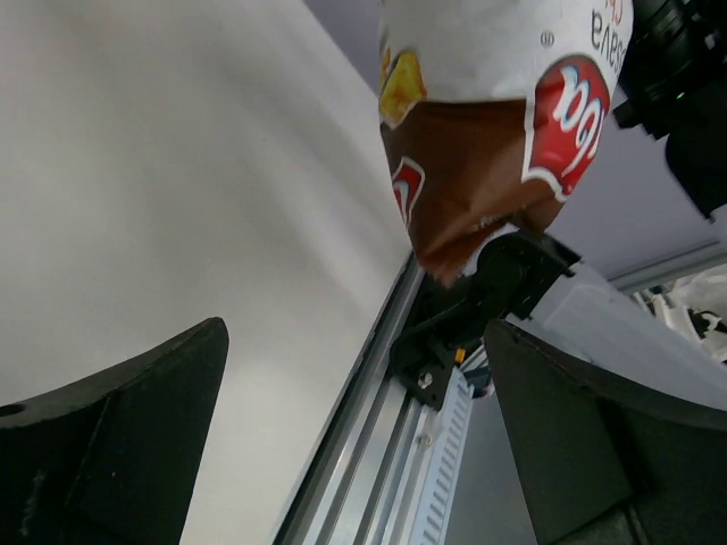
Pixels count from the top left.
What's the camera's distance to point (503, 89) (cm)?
Roughly 15.5 centimetres
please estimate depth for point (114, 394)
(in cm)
Roughly 8.5 centimetres
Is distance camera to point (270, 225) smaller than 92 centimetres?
Yep
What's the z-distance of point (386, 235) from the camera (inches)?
Roughly 19.2 inches
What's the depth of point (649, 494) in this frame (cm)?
Roughly 6.8 centimetres
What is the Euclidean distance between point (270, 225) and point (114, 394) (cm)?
Roughly 29.4 centimetres
